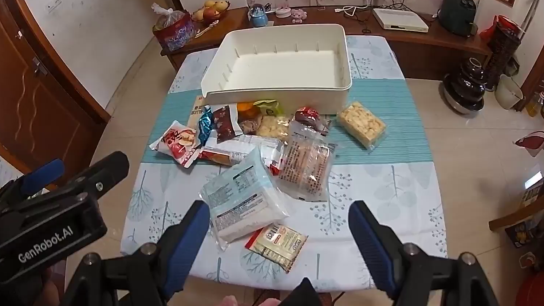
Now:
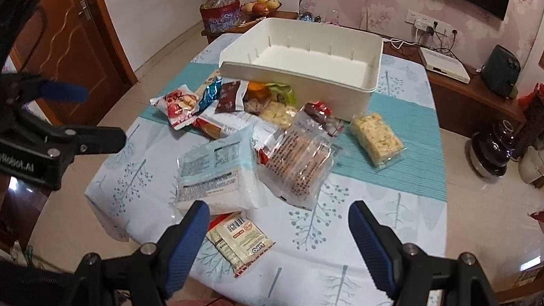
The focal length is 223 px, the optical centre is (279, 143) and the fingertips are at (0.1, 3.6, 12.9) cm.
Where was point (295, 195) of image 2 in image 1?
[310, 194]
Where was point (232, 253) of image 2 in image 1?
[278, 256]
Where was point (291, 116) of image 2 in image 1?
[284, 126]
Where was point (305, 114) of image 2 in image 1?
[297, 122]
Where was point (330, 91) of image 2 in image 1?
[313, 96]
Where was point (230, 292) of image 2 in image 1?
[287, 286]
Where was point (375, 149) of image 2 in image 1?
[363, 136]
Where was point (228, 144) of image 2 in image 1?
[243, 170]
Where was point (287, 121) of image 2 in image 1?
[283, 131]
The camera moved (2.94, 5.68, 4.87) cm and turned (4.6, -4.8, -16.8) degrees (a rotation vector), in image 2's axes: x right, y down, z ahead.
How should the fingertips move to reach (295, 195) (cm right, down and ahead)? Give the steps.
In image 1: (310, 194)
Lens distortion: small
Corrected for the turn = (310, 194) rotated by (-4.6, 4.8, 16.8) degrees = (311, 224)
Shift in y = 224 - 195 = 29 px
Pixels from centre = 224 - 143 = 81 px
Depth = (focal length × move down - pixels from centre × move ahead) / shift = (223 × 5.68 - 81 × 4.87) / 29 = (1266.64 - 394.47) / 29 = 872.17 / 29 = 30.1 cm
Right of the camera ≈ 2.2 cm
Down from the camera ≈ 7.2 cm
Offset = (right, down, depth) - fingertips = (2.2, 7.2, 30.1) - (0.1, 3.6, 12.9) = (2.1, 3.6, 17.2) cm
Would the fingertips close on that exact spot? no
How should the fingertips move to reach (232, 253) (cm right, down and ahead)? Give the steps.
In image 1: (278, 256)
Lens distortion: significant, but it mostly cancels in the depth
Corrected for the turn = (278, 256) rotated by (-4.6, 4.8, 16.8) degrees = (260, 276)
Shift in x = 260 - 232 = 28 px
Pixels from centre = 260 - 279 = -19 px
Depth = (focal length × move right - pixels from centre × move ahead) / shift = (223 × 2.94 - (-19) × 4.87) / 28 = (655.62 - (-92.53)) / 28 = 748.15 / 28 = 26.7 cm
Right of the camera ≈ -6.2 cm
Down from the camera ≈ 14.6 cm
Offset = (right, down, depth) - fingertips = (-6.2, 14.6, 26.7) - (0.1, 3.6, 12.9) = (-6.3, 11.0, 13.8) cm
Would the fingertips close on that exact spot? no
